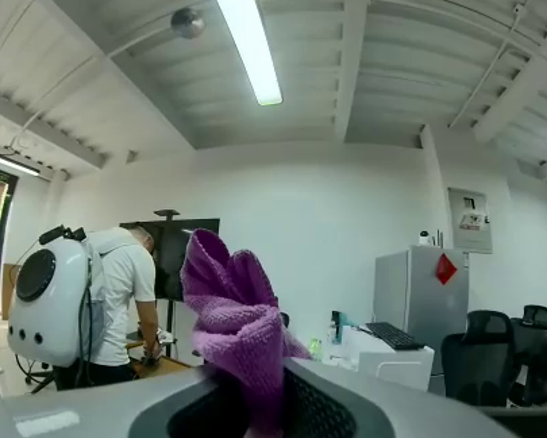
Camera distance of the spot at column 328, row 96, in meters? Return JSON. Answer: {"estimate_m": 1.71}
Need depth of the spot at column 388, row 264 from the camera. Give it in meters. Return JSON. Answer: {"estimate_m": 1.33}
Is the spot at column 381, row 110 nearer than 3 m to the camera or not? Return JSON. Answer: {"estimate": true}
